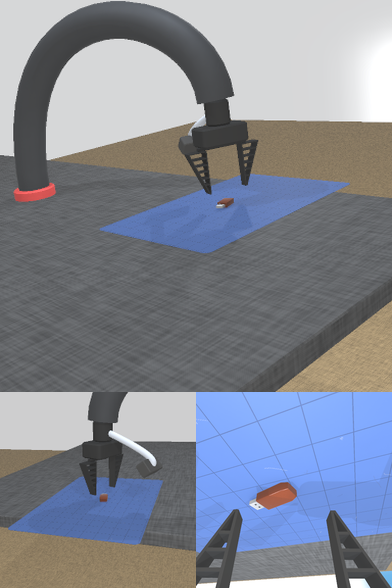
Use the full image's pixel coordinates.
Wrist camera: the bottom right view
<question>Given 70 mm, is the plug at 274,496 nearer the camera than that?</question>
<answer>No</answer>
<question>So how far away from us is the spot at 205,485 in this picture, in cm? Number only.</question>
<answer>13.7</answer>
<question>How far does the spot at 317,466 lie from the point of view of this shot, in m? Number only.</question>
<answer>0.124</answer>
